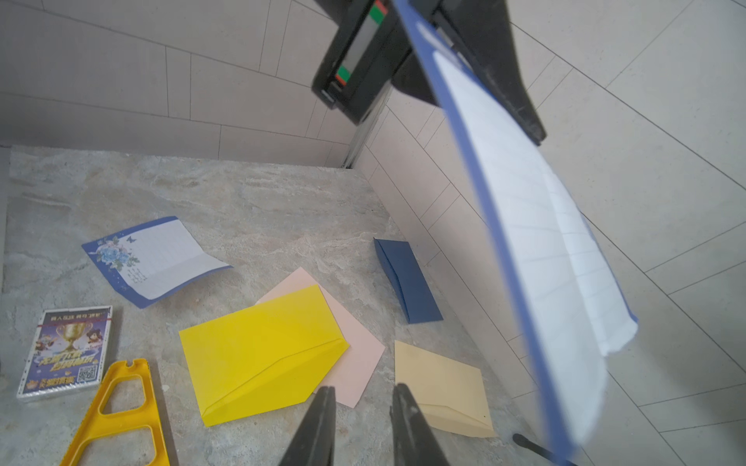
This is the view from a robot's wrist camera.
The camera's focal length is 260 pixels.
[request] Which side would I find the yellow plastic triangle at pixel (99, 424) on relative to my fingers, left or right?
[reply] left
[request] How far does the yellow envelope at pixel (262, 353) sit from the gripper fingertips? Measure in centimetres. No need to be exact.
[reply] 35
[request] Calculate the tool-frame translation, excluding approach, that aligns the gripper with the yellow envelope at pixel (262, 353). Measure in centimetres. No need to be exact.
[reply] 15 left, then 22 down
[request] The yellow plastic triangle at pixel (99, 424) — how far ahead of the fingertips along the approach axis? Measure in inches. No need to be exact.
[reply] 4
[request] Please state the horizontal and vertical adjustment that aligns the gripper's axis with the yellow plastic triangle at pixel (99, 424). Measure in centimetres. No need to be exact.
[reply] 27 left, then 19 down
